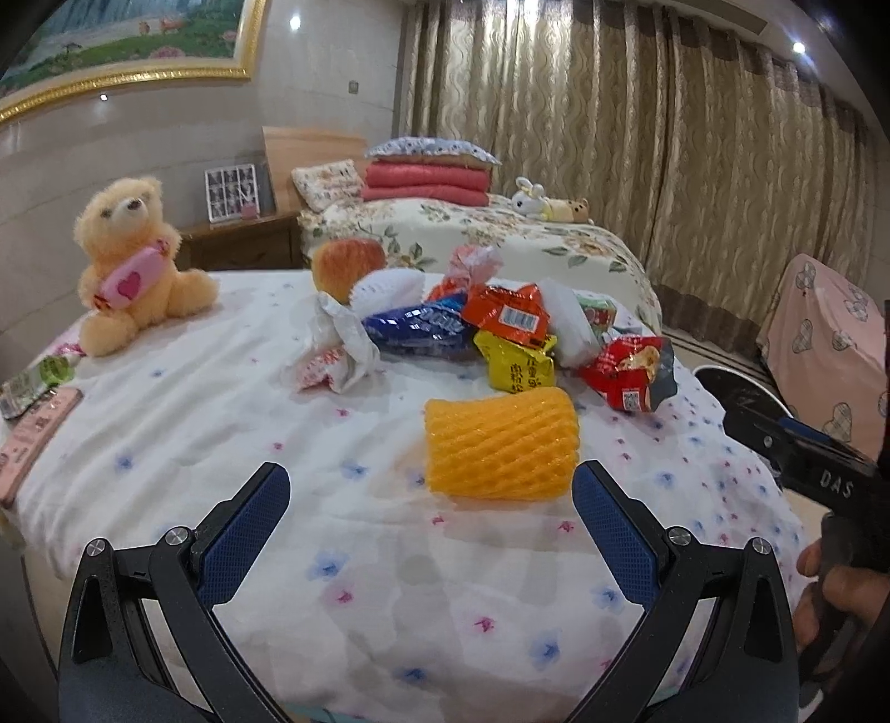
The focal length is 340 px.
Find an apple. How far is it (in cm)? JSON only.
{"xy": [344, 262], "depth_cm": 36.5}
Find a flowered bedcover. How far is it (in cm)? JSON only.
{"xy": [390, 601], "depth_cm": 12.3}
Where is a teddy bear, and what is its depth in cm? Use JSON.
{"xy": [140, 290], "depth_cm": 28.1}
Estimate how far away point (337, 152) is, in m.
1.626
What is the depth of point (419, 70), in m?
1.784
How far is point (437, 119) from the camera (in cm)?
192.6
